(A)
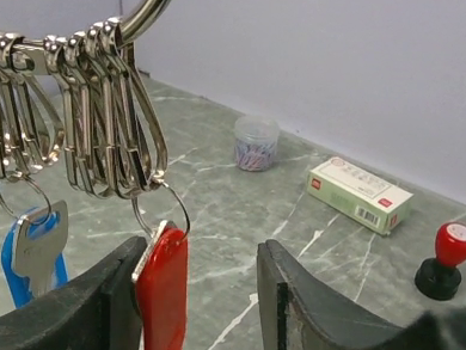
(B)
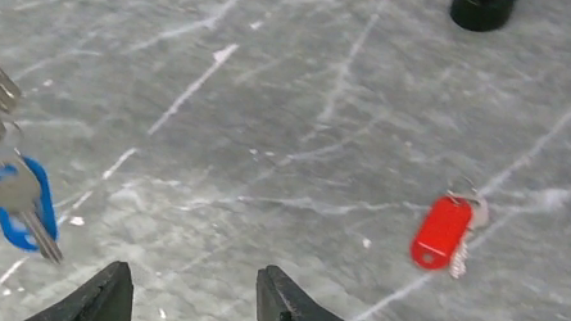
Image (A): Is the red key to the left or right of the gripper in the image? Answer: Left
